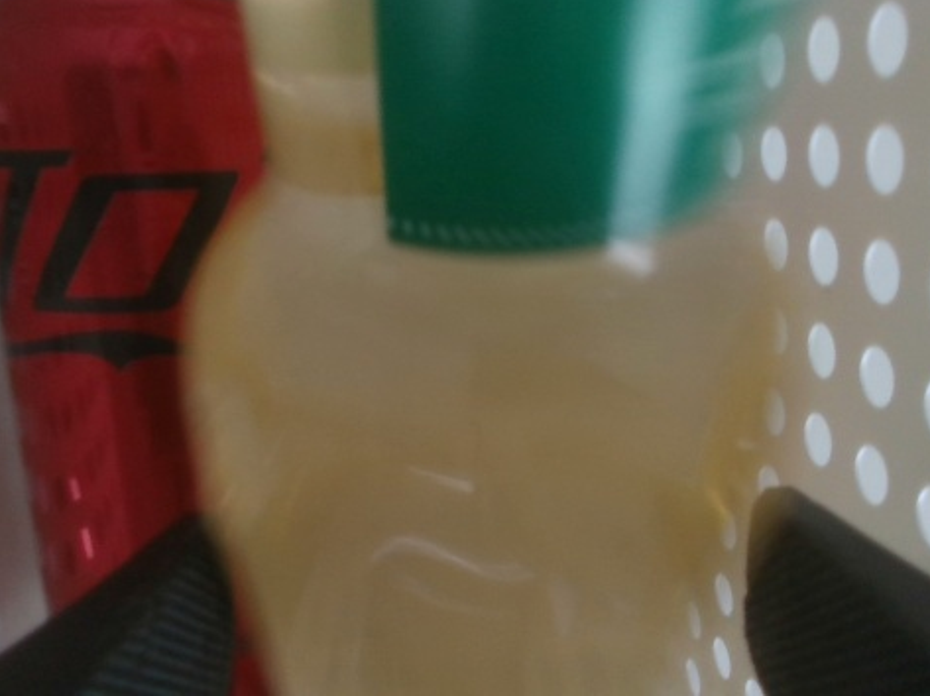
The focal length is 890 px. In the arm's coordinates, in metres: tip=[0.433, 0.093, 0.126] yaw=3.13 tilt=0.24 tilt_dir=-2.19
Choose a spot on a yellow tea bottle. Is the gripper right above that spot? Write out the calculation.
Yellow tea bottle: at (468, 382)
Spot straight below the gripper: (452, 456)
Gap right in the image ≈ 0.004 m
Gap up in the image ≈ 0.012 m
Image right, in the arm's axes = (cos(yaw), sin(yaw)) = (cos(3.13), sin(3.13)) = (-1.000, 0.012)
Image up, in the arm's axes = (-sin(yaw), cos(yaw)) = (-0.012, -1.000)
Move = gap right × image right + gap up × image up = 0.004 × (-1.000, 0.012) + 0.012 × (-0.012, -1.000) = (-0.004, -0.012) m
Goal = tip + move = (0.433, 0.093) + (-0.004, -0.012) = (0.429, 0.081) m
Length of the move = √((-0.004)² + (-0.012)²) = 0.013 m
Lined up (within 0.02 m)? 0.013 < 0.02, so yes
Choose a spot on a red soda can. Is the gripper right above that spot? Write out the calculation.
Red soda can: at (73, 244)
Spot straight below the gripper: (452, 456)
Gap right in the image ≈ -0.060 m
Gap up in the image ≈ 0.044 m
Image right, in the arm's axes = (cos(yaw), sin(yaw)) = (cos(3.13), sin(3.13)) = (-1.000, 0.012)
Image up, in the arm's axes = (-sin(yaw), cos(yaw)) = (-0.012, -1.000)
Move = gap right × image right + gap up × image up = -0.060 × (-1.000, 0.012) + 0.044 × (-0.012, -1.000) = (0.059, -0.045) m
Goal = tip + move = (0.433, 0.093) + (0.059, -0.045) = (0.492, 0.048) m
Length of the move = √(0.059² + (-0.045)²) = 0.074 m
Lined up (within 0.02 m)? 0.074 ≥ 0.02, so no
